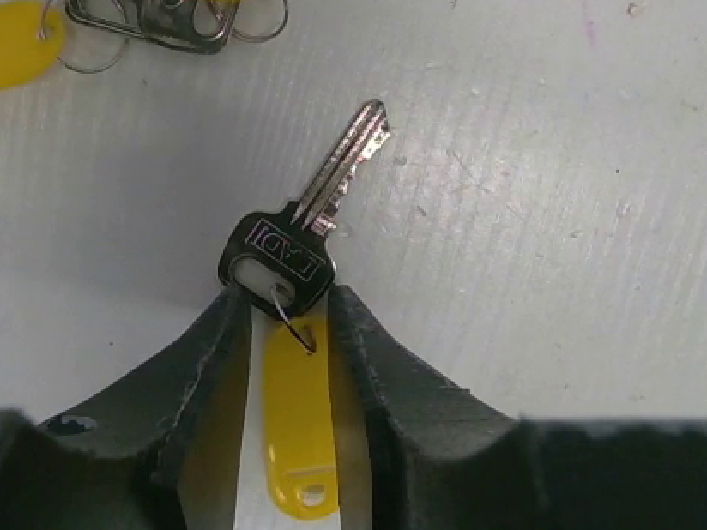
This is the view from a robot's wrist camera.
distant one of the spot at pixel (541, 28), the spot at pixel (376, 386) - The spot at pixel (541, 28).
camera range to the spot at pixel (472, 266) - 15.7 cm.
line length the spot at pixel (541, 28) to the spot at pixel (146, 230) - 9.7 cm.
depth at the spot at pixel (666, 69) - 15.1 cm.
the spot at pixel (76, 283) observed depth - 14.7 cm.
the spot at pixel (410, 110) depth - 14.7 cm.
the spot at pixel (146, 230) distance from lens - 14.6 cm.
